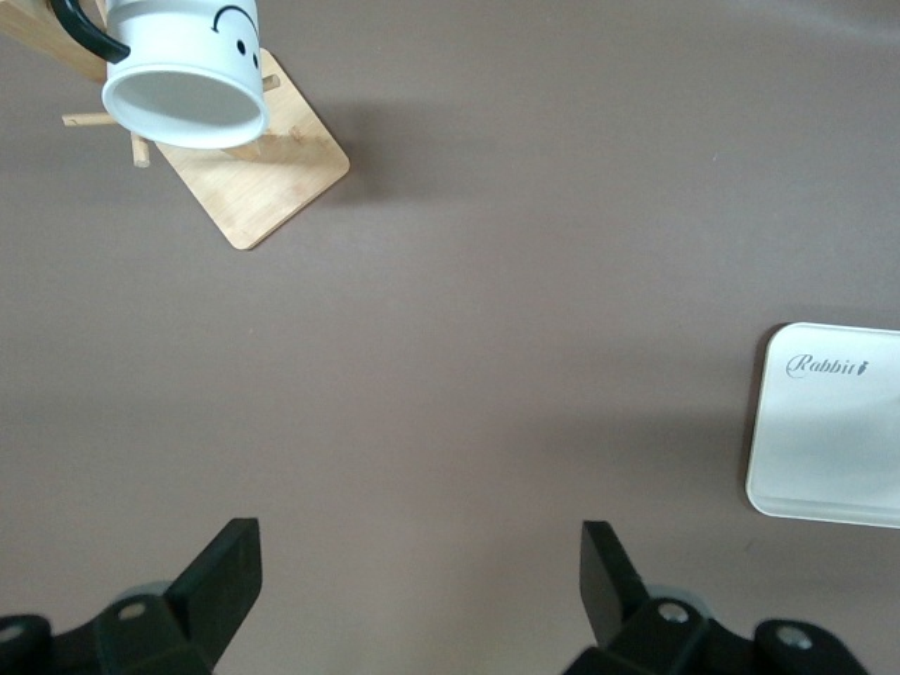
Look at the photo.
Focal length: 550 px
Question: Which way and how far, on each of its three axes, should the hand travel to reach the white cup?
A. left: 5.9 inches, up: 7.9 inches, forward: 6.8 inches B. right: 5.9 inches, up: 7.9 inches, forward: 6.8 inches C. left: 5.9 inches, down: 7.9 inches, forward: 6.8 inches D. right: 5.9 inches, down: 7.9 inches, forward: 6.8 inches
Answer: A.

Question: Compute the lateral displacement of the black handle from the center of the fingertips.
A. left: 7.1 inches B. right: 7.1 inches
Answer: A.

Question: As the gripper's camera sees it, which way, up or down, to aim at the black handle?
A. up B. down
Answer: A.

Question: How far forward of the tool tip is the black handle, along the tool axis?
A. 1.2 inches B. 5.1 inches C. 2.5 inches
Answer: B.

